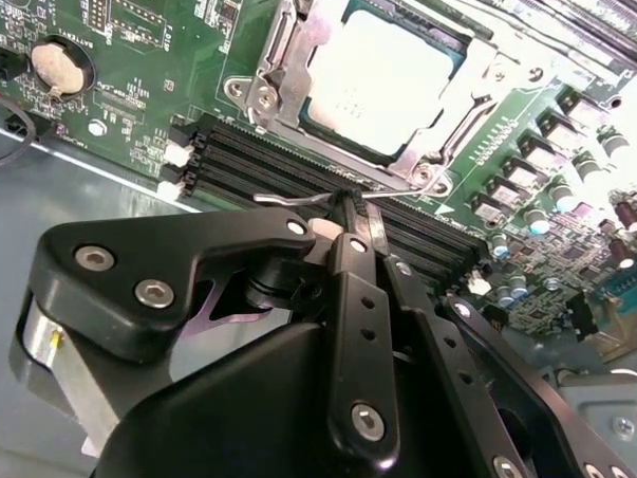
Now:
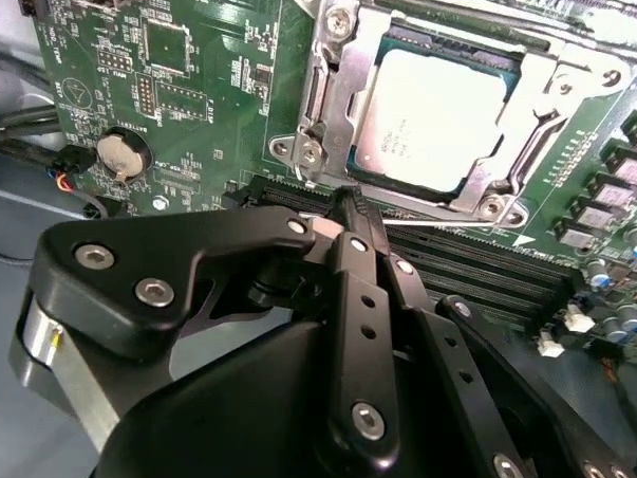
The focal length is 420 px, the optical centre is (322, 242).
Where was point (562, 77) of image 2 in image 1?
[498, 66]
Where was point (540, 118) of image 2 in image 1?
[475, 100]
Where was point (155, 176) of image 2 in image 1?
[95, 97]
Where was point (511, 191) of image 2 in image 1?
[441, 163]
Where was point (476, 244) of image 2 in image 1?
[404, 208]
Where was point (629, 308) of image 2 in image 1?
[518, 279]
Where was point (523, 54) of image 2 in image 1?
[471, 38]
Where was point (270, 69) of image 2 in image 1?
[238, 6]
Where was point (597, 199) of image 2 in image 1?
[509, 179]
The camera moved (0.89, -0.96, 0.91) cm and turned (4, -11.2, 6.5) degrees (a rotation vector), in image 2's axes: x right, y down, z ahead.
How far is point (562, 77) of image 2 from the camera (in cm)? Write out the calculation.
In image 1: (498, 66)
Lens distortion: small
Without the rotation = (498, 66) rotated by (-4, 11.2, -6.5) degrees = (575, 59)
Shift in y = 59 - 77 = -18 px
Pixels from centre = 59 - 242 = -183 px
Depth = (focal length * move down - pixels from centre * move ahead) / shift = (420 * (-0.96) - (-183) * 0.91) / (-18) = (-403.2 - (-166.53)) / (-18) = -236.67 / (-18) = 13.1 cm
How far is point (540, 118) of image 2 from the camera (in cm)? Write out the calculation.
In image 1: (475, 100)
Lens distortion: small
Without the rotation = (475, 100) rotated by (-4, 11.2, -6.5) degrees = (554, 98)
Shift in y = 98 - 118 = -20 px
Pixels from centre = 98 - 242 = -144 px
Depth = (focal length * move down - pixels from centre * move ahead) / shift = (420 * (-0.96) - (-144) * 0.91) / (-20) = (-403.2 - (-131.04)) / (-20) = -272.16 / (-20) = 13.6 cm
